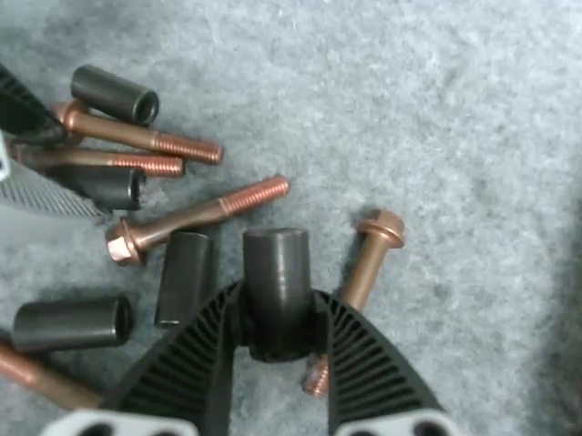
[request] Distance of the surface at x=71, y=50 from the lens? Reply in plain English.
[reply] The estimated depth of the surface at x=71, y=50 from the camera is 20.3 centimeters.
[request] how about the surface at x=536, y=389, is it farther than 10 centimeters from the camera
Answer yes or no.
[reply] Yes.
[request] Along the viewing direction, how far away is the surface at x=77, y=261? Reply in plain English.
[reply] The image puts the surface at x=77, y=261 at a depth of 16.2 centimeters.
[request] Find the distance between the surface at x=504, y=357 and the camera. Reply in plain English.
[reply] The camera is separated from the surface at x=504, y=357 by 15.0 centimeters.
[request] Could you work out the distance between the surface at x=77, y=261 and the surface at x=426, y=372? Reply in plain English.
[reply] Straight-line distance, the surface at x=77, y=261 to the surface at x=426, y=372: 13.8 centimeters.
[request] What is the distance between the camera and the surface at x=394, y=116? Reply in plain English.
[reply] The surface at x=394, y=116 appears at a camera distance of 19.3 centimeters.
[request] The surface at x=426, y=372 and the surface at x=86, y=139: which is further from the camera? Reply in plain English.
[reply] Between the surface at x=426, y=372 and the surface at x=86, y=139, the more distant from the lens is the surface at x=86, y=139.
